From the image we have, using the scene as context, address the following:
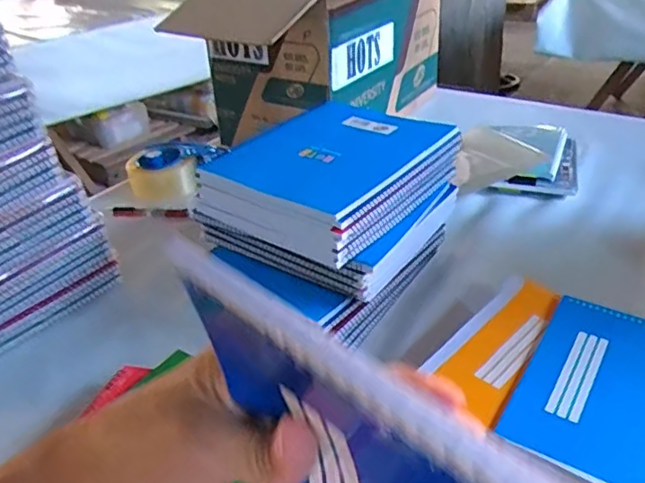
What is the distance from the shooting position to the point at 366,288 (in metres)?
0.614

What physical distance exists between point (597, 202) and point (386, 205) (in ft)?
1.483

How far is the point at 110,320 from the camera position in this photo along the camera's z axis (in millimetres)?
809

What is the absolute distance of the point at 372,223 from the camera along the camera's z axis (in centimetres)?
60.5

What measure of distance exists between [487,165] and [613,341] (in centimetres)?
44.0

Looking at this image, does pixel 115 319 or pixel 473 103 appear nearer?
pixel 115 319

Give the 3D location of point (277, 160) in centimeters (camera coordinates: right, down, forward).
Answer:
(-5.4, -9.7, 68.8)

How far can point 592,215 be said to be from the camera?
2.804 feet

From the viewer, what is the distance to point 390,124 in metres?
0.750

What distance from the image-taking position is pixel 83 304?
2.514ft

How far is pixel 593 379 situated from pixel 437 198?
27.8cm

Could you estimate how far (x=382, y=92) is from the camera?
1.121 metres

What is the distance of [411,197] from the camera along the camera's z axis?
2.173 feet

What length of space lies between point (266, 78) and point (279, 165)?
0.399 meters

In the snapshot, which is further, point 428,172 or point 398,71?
point 398,71

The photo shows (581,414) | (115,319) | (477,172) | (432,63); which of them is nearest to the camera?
(581,414)

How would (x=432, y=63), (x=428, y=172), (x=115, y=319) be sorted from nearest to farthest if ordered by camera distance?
(x=428, y=172), (x=115, y=319), (x=432, y=63)

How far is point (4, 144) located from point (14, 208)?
7.0cm

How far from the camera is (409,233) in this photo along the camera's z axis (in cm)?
65.5

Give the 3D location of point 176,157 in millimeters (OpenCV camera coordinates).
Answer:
(-264, -152, 1040)

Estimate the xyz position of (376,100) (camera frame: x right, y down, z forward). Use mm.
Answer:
(105, -272, 1115)

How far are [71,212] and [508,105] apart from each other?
0.948 m
